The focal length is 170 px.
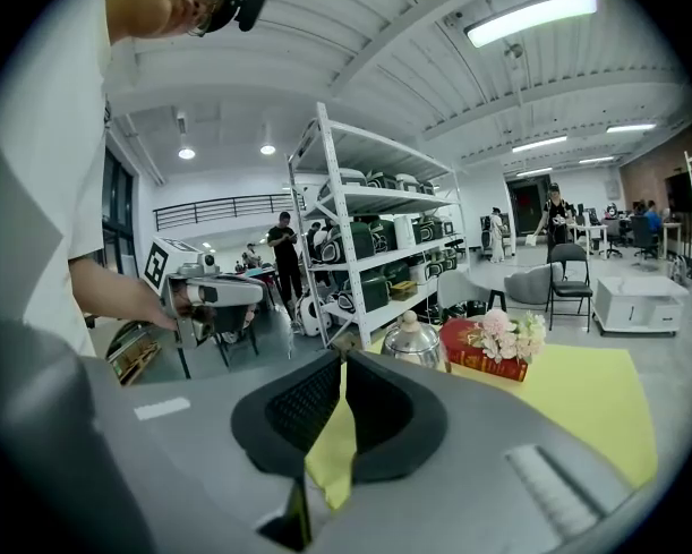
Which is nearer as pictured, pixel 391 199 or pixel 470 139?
pixel 391 199

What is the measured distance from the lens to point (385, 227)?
4.079 ft

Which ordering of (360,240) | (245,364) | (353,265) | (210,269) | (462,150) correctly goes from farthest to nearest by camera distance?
1. (462,150)
2. (245,364)
3. (360,240)
4. (353,265)
5. (210,269)

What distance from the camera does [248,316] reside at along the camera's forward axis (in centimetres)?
25.0

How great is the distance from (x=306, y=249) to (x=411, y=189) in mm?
1127

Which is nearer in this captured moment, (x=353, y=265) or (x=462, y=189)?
(x=353, y=265)

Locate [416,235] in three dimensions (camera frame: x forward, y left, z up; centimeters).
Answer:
(149.5, -65.0, 38.4)

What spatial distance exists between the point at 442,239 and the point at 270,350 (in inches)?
80.73

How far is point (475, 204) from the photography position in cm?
415.1

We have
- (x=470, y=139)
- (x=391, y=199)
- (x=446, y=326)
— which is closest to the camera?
(x=446, y=326)

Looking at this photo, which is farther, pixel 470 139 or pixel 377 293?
pixel 470 139

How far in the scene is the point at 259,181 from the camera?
19.124 ft

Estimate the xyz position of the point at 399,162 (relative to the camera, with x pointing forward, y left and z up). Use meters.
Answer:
(1.443, -0.524, 1.115)

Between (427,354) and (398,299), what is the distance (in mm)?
1050

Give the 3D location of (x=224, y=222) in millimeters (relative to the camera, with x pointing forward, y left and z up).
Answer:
(5558, 4621, 2028)

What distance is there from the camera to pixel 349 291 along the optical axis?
1130 mm

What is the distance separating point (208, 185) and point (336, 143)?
6651 millimetres

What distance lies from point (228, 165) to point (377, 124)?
18.781ft

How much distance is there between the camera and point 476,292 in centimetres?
116.2

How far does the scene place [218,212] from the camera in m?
5.304

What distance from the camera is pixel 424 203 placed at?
155.0 cm

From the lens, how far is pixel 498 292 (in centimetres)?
101.5

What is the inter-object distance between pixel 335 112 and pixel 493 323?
8.291ft
